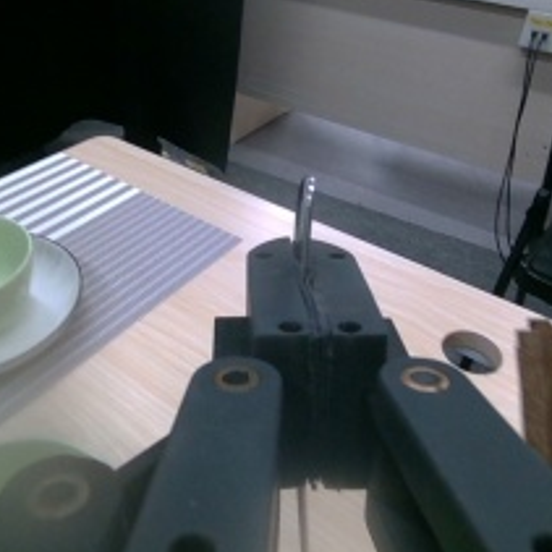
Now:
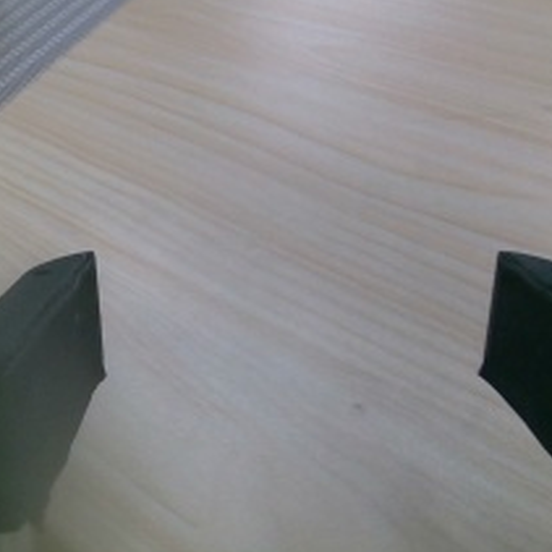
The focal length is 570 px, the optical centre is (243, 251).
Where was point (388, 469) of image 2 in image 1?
out of view
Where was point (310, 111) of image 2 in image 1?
hidden
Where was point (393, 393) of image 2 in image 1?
[285, 535]
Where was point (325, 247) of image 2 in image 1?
hidden
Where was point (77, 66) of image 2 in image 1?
[145, 329]
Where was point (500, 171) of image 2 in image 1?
hidden
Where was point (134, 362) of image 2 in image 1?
hidden
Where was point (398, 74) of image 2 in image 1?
hidden
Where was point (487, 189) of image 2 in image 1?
hidden
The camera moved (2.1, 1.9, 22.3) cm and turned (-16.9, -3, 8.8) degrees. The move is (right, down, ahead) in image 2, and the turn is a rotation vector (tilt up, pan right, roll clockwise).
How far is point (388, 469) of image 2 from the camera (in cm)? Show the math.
Same point in image 1: out of view, so can't triangulate
Estimated depth ≈ 14.9 cm
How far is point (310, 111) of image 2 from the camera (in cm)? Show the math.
Same point in image 1: hidden, so can't triangulate
Estimated depth ≈ 23.3 cm
